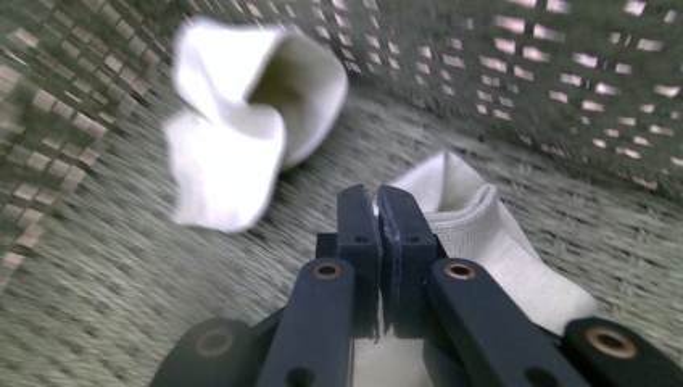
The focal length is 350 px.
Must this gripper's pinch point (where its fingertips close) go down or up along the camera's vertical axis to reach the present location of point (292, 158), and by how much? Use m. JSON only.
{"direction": "up", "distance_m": 0.024}

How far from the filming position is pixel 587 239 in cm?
14.4

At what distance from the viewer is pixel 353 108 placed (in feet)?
0.595

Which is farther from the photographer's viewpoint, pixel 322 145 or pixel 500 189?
pixel 322 145

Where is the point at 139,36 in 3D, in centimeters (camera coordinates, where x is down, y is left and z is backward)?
(-8.8, 11.2, -19.3)

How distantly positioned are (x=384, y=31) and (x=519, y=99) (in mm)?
62

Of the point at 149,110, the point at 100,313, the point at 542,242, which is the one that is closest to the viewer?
the point at 542,242

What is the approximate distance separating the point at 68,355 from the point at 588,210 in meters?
0.250

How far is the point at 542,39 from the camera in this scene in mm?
111

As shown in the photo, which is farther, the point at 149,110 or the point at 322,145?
the point at 149,110

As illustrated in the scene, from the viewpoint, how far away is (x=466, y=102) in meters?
0.158

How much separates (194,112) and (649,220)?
217 mm

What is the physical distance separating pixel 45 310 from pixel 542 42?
25.2 centimetres

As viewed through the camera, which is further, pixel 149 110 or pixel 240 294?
pixel 149 110

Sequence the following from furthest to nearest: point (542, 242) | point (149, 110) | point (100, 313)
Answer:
point (149, 110) > point (100, 313) > point (542, 242)

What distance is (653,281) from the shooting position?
13.6 cm

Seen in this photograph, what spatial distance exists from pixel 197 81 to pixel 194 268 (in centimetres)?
9.1

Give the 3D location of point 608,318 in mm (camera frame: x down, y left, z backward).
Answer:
(49, -105, -135)

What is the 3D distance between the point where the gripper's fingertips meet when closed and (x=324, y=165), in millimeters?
69

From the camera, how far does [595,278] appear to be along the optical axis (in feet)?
0.459

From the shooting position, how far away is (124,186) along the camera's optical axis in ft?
0.632

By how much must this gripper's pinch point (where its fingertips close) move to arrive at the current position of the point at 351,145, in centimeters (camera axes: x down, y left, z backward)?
(-3.2, 0.3, -6.3)

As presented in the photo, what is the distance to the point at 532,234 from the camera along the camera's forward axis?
0.489 feet

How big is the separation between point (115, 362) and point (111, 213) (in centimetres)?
7.5

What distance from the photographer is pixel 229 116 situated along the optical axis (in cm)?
15.8

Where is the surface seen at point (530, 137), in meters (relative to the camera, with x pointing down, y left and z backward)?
(-0.025, -0.087, -0.158)

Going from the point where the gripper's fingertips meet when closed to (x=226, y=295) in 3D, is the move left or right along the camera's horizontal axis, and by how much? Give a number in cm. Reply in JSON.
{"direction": "left", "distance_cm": 6.3}
